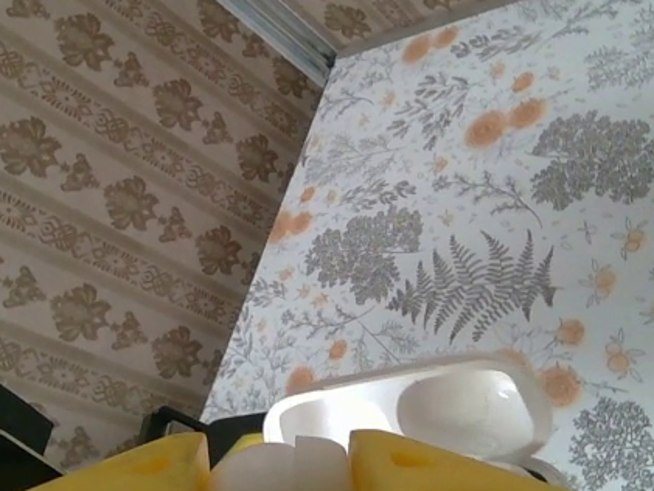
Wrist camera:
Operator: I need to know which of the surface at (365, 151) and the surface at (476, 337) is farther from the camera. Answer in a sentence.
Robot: Of the surface at (365, 151) and the surface at (476, 337), the one with the larger depth is the surface at (365, 151).
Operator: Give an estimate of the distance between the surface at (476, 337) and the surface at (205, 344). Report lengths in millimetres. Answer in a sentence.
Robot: The Euclidean distance from the surface at (476, 337) to the surface at (205, 344) measures 404 mm.
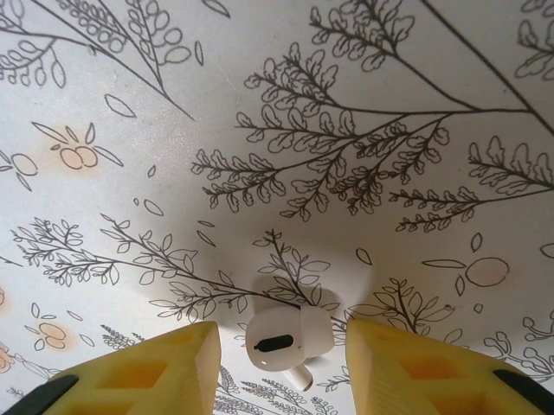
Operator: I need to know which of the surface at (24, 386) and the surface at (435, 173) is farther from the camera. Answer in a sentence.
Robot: Of the surface at (24, 386) and the surface at (435, 173), the one with the larger depth is the surface at (24, 386).
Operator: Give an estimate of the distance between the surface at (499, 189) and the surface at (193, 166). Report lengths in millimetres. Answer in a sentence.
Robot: The Euclidean distance from the surface at (499, 189) to the surface at (193, 166) measures 62 mm.
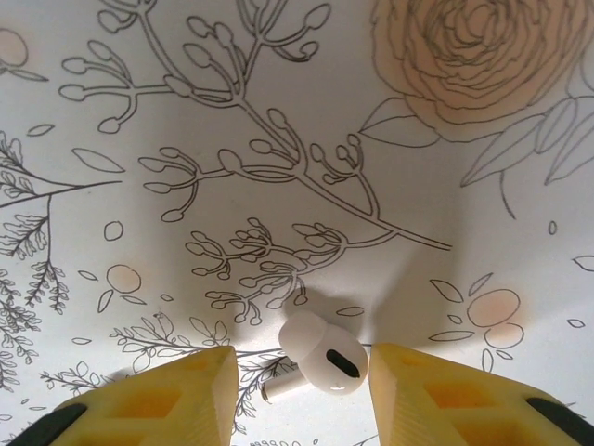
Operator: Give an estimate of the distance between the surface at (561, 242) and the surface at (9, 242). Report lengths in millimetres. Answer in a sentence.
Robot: The Euclidean distance from the surface at (561, 242) to the surface at (9, 242) measures 133 mm.
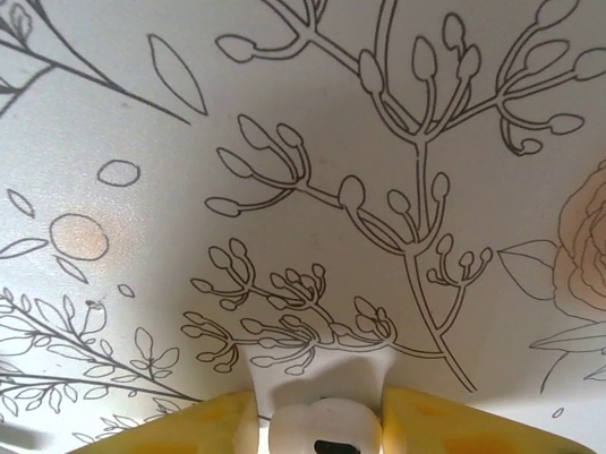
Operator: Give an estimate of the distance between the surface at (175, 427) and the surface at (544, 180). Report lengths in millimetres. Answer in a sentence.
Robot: The Euclidean distance from the surface at (175, 427) to the surface at (544, 180) measures 72 mm.
